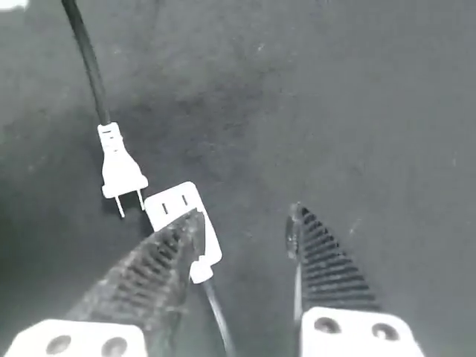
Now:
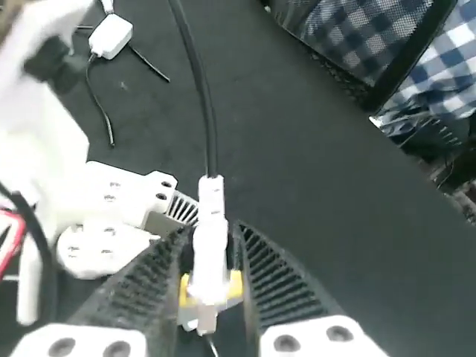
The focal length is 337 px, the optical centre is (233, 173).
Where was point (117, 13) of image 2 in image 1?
out of view
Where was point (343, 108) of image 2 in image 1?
out of view
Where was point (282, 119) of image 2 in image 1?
out of view
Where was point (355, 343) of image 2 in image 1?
on the gripper
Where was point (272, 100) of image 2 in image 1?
out of view
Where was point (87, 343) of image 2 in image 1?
on the gripper
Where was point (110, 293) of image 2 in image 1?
on the gripper
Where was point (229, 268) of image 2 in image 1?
moved
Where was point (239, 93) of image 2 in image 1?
out of view
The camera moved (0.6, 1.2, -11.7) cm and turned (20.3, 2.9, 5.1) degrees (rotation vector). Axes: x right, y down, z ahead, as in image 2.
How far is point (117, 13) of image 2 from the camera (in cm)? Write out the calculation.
In image 1: out of view, so can't triangulate
Depth by eye ≈ 44.3 cm
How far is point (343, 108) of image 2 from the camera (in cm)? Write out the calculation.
In image 1: out of view, so can't triangulate
Depth by eye ≈ 49.1 cm
